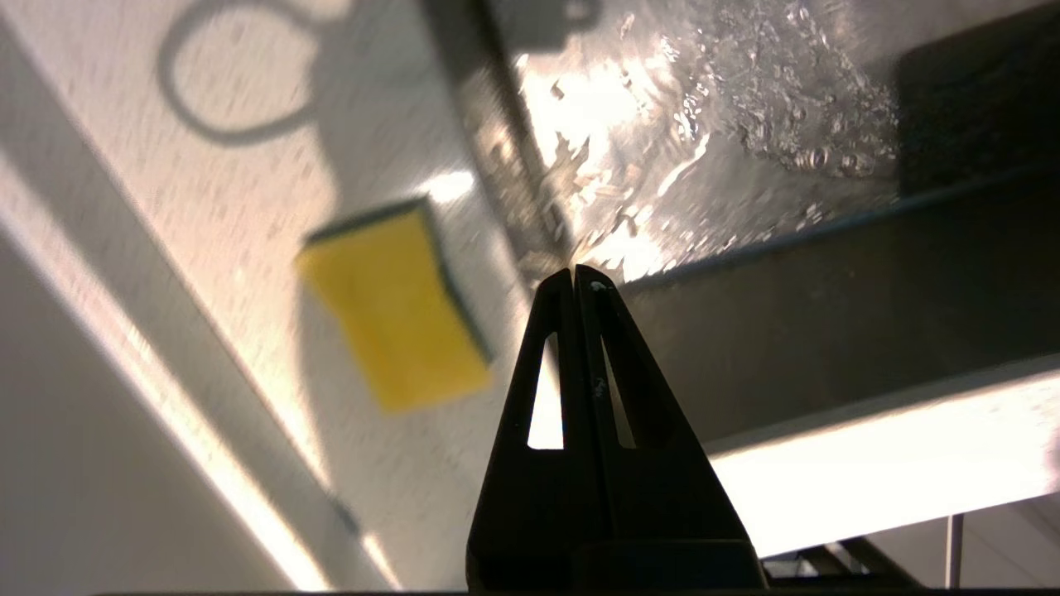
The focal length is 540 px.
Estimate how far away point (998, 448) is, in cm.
32.1
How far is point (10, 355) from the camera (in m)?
0.233
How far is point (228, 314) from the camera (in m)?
0.270
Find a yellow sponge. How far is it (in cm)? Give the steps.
Location: (369, 259)
Opposite edges: (356, 219), (428, 403)
Apparent span = √((428 − 356)² + (403 − 219)²) = 198 px
True span ≈ 9.6 cm
Depth = focal length × true span / apparent span = 540 × 9.6 / 198 = 26.2 cm
